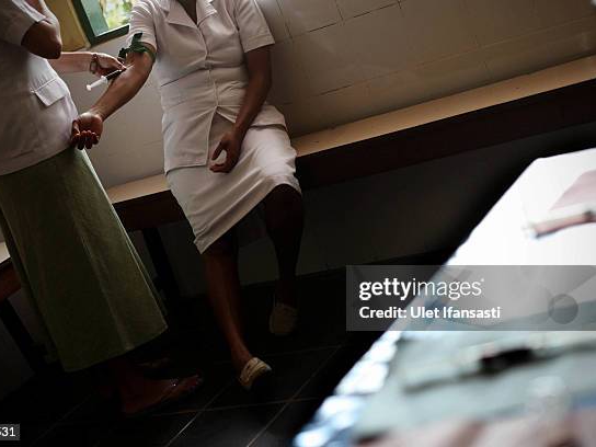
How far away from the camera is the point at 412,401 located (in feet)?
2.33

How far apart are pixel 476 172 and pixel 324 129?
740 millimetres

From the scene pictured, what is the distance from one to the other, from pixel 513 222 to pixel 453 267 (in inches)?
5.2

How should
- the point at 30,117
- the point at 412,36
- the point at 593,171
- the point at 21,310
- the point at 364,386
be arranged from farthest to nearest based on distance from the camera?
the point at 21,310
the point at 412,36
the point at 30,117
the point at 593,171
the point at 364,386

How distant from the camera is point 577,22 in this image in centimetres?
323

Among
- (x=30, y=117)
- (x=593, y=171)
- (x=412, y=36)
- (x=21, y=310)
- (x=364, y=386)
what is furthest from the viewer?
(x=21, y=310)

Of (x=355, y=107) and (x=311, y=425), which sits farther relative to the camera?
(x=355, y=107)

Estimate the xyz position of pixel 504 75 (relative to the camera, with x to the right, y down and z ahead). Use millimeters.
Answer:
(904, -650, 3390)

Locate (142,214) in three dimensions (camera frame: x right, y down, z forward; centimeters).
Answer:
(-73, -4, 363)

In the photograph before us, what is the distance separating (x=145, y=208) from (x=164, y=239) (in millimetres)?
605

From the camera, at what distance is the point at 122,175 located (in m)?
4.17

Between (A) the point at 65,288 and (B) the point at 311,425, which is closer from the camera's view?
(B) the point at 311,425

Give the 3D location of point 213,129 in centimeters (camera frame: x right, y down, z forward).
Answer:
(-36, -40, 329)

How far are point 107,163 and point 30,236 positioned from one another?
134cm

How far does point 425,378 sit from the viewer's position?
2.41 feet

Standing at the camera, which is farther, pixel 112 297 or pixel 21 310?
pixel 21 310

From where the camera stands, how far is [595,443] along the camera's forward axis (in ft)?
1.84

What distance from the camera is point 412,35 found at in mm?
3446

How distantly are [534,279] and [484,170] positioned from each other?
2746mm

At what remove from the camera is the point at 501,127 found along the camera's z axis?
9.88ft

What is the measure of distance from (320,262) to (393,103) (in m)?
0.88

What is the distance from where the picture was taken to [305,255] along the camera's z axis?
3.89m

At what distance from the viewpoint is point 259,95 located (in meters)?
3.29
